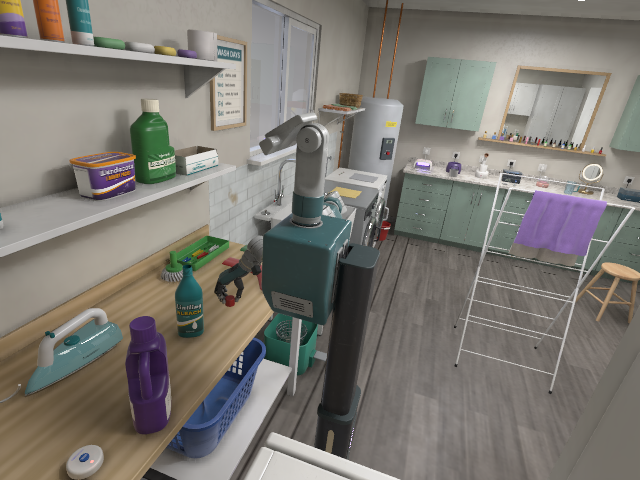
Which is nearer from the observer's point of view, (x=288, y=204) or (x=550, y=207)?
(x=550, y=207)

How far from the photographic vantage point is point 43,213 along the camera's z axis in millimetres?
1011

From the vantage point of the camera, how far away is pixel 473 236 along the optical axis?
4.361 metres

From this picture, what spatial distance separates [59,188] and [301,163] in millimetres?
863

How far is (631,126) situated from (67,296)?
4927 mm

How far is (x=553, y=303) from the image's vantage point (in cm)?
350.7

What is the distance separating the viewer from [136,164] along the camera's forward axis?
1.301m

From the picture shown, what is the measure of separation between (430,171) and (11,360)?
159.92 inches

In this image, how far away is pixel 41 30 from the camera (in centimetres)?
84.9

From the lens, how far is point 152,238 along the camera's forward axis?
1.630 m

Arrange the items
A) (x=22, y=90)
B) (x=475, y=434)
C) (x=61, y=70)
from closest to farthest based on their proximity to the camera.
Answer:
(x=22, y=90), (x=61, y=70), (x=475, y=434)

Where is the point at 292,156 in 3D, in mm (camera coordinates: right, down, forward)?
(-225, -683, 3004)

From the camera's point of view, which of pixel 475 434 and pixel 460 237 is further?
pixel 460 237

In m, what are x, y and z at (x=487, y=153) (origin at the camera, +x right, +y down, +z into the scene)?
(1.950, -1.007, 4.272)

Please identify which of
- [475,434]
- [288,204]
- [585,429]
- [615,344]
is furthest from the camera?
[615,344]

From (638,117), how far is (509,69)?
4.402 ft

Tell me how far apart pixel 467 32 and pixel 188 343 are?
441.9cm

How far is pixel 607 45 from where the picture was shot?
3.754 m

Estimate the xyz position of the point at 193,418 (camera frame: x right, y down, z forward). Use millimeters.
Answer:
(-602, 850, 1747)

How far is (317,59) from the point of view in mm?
3122

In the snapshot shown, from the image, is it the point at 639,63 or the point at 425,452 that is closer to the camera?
the point at 425,452

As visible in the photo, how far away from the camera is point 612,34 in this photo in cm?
371.1

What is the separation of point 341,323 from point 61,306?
3.279ft
